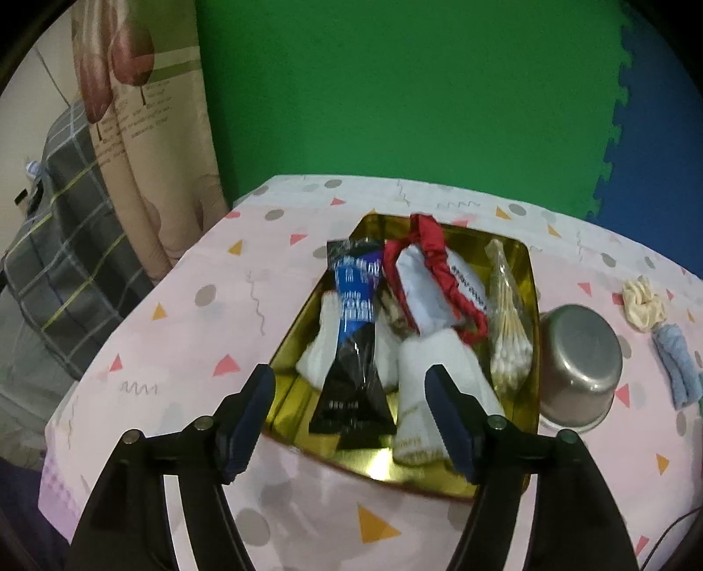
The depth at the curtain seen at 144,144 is 272 mm.
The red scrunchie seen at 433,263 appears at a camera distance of 200 mm.
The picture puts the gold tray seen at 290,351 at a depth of 192 mm.
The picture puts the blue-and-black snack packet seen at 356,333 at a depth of 160 mm.
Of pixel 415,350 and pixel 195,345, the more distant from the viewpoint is pixel 195,345.
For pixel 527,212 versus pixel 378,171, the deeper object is pixel 378,171.
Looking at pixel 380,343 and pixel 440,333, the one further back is pixel 380,343.
